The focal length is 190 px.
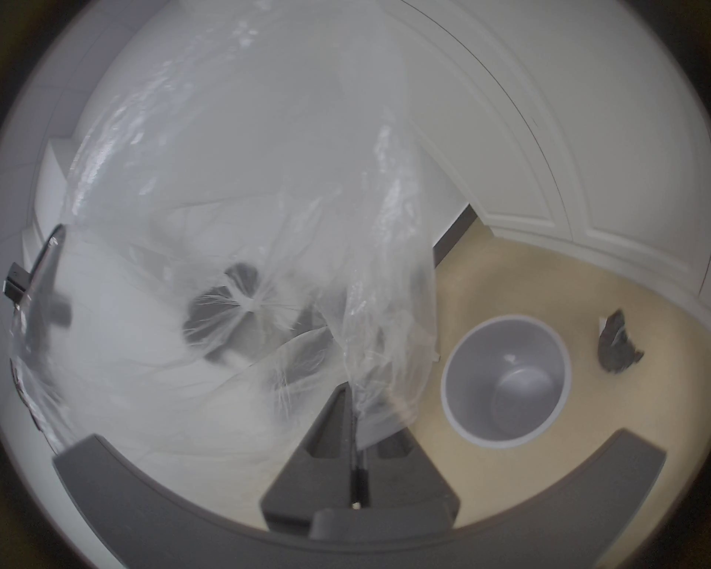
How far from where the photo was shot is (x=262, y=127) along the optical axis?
2.040 feet

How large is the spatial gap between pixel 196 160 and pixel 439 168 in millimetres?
1150

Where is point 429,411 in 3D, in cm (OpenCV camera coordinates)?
(24.1, 40.3, 52.4)

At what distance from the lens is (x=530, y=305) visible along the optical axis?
1.475 feet

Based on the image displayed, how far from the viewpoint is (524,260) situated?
53.9cm

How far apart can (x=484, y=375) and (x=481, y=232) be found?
0.711 metres

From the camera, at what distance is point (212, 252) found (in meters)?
0.774

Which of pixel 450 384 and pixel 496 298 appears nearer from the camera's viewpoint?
pixel 450 384

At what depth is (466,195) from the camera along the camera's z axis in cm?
62.6

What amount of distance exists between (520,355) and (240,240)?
3.526ft

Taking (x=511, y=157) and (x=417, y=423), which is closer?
(x=511, y=157)

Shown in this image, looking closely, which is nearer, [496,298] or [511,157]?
[511,157]

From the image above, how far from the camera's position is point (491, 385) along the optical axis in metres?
0.393

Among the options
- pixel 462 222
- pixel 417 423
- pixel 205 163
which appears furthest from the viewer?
pixel 462 222

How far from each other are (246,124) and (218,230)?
0.496m

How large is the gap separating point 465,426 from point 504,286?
520mm

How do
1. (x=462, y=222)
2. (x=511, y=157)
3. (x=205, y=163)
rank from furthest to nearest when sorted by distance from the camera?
(x=462, y=222) > (x=205, y=163) > (x=511, y=157)

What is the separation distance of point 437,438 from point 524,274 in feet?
1.959

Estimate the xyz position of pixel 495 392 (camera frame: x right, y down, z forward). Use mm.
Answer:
(373, 281, 394)

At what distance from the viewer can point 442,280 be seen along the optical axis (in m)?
0.865

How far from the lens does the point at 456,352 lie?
0.342m

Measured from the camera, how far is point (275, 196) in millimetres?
758

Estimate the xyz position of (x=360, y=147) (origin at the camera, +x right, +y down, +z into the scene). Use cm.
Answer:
(2.3, -60.9, 73.0)
